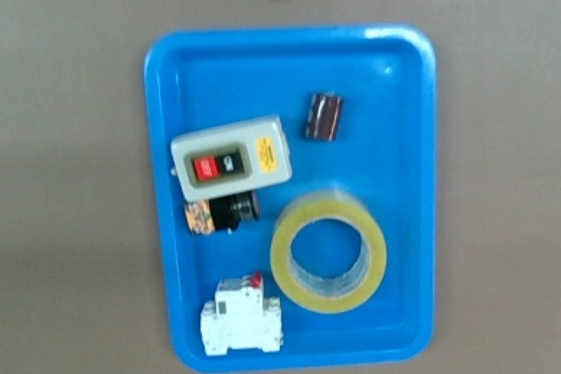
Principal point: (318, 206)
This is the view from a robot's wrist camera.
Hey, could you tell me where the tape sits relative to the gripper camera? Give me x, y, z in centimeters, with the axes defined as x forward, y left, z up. (54.3, -0.6, -8.5)
